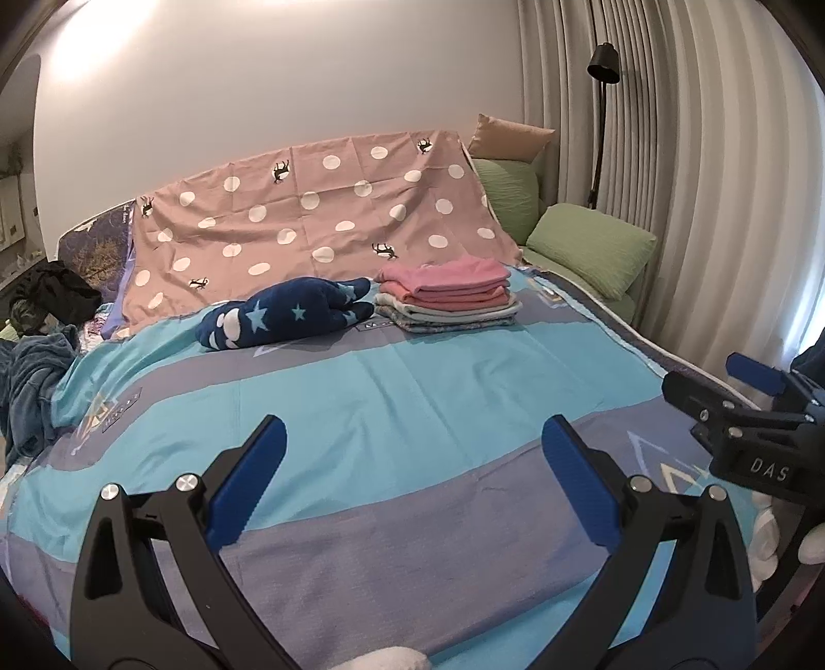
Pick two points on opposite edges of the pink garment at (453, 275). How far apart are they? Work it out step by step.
Actual size ≈ 21.1 cm
Endpoints: (394, 281), (509, 271)
Apparent size = sqrt((509 - 394)^2 + (281 - 271)^2) = 115 px
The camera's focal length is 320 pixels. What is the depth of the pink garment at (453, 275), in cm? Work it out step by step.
Distance from the camera = focal length * actual size / apparent size = 320 * 21.1 / 115 = 58.7 cm
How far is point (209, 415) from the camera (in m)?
0.359
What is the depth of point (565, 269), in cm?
110.5
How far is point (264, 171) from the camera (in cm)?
103.1
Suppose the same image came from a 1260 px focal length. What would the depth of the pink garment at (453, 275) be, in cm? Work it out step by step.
Distance from the camera = focal length * actual size / apparent size = 1260 * 21.1 / 115 = 231.2 cm
